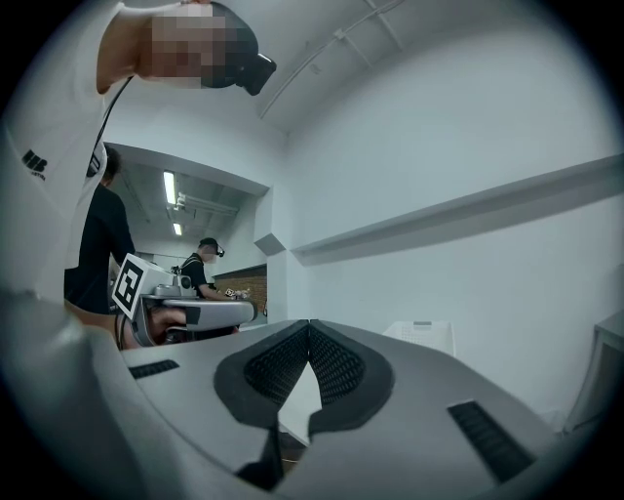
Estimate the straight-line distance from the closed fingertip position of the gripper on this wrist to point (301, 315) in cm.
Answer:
126.7

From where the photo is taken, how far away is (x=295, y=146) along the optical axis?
4.989 feet

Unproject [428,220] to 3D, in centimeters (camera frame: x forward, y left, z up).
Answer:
(66.7, -63.3, 14.1)

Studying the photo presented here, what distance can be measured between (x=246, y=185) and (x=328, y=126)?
98.0 cm

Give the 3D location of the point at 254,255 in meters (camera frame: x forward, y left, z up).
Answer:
(2.038, 0.826, -0.133)

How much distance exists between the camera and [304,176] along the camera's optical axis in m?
1.299

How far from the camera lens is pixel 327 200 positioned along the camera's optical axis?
1044 millimetres

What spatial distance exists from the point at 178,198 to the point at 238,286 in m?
2.241

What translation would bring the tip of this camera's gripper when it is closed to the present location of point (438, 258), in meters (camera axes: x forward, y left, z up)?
(0.508, -0.655, -0.009)

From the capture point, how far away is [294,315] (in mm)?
1193

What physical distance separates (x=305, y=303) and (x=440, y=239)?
113.6cm

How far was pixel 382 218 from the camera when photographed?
0.725m

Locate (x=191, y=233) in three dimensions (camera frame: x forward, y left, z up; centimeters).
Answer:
(448.2, 441.5, 45.1)

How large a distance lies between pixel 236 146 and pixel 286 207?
0.813 meters

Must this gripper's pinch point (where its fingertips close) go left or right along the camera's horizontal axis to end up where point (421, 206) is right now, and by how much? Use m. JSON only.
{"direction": "right", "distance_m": 0.520}

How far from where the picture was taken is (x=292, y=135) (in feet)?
5.483

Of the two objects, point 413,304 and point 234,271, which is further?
point 234,271

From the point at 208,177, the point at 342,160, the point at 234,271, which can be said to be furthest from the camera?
the point at 234,271

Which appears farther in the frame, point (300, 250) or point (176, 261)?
point (176, 261)

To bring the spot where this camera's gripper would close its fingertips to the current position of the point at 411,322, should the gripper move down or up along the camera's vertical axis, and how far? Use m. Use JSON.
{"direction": "down", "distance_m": 0.298}

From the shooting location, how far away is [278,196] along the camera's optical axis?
136.6cm

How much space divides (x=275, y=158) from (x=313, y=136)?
50.5 centimetres

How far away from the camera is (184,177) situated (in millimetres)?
2186

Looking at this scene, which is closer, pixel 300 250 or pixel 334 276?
pixel 334 276

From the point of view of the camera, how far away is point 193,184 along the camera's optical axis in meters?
2.424

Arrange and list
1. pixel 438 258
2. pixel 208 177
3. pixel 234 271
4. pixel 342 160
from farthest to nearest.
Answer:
1. pixel 234 271
2. pixel 208 177
3. pixel 342 160
4. pixel 438 258

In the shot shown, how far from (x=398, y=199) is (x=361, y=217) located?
0.228m
